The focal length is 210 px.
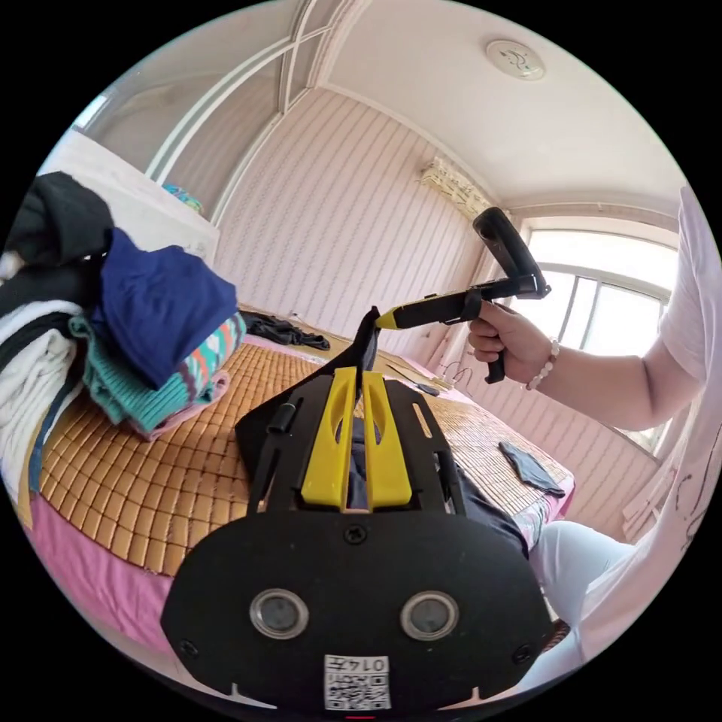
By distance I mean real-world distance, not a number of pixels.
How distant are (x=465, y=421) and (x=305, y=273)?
203.8 centimetres

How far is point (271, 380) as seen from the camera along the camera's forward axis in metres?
0.74

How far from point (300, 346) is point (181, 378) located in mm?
1067

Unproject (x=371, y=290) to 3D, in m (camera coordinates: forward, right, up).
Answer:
(2.388, 0.090, 0.890)

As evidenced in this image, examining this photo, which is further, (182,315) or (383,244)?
(383,244)

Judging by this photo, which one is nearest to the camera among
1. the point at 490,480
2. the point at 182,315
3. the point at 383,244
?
the point at 182,315

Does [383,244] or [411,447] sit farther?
[383,244]

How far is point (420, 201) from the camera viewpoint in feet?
6.82

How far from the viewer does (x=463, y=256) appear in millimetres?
2540

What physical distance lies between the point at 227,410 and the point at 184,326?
0.812 feet

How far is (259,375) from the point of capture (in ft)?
2.39

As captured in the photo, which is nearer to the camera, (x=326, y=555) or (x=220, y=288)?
(x=326, y=555)

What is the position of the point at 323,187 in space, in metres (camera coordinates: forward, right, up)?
(1.752, -0.422, 1.902)

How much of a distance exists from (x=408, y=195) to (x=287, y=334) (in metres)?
2.22

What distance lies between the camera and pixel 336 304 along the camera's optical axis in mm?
2341

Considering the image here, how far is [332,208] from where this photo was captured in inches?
74.09

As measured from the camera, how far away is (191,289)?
13.09 inches

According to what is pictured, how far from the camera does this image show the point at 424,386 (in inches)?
61.80

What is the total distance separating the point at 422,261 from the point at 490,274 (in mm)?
1003

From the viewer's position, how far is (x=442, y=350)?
2.82 m

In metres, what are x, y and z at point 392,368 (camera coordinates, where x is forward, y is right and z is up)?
(1.807, 0.246, -0.010)

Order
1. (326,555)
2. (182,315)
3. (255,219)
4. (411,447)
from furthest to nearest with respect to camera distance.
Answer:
1. (255,219)
2. (182,315)
3. (411,447)
4. (326,555)

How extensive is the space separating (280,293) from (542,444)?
10.193 feet
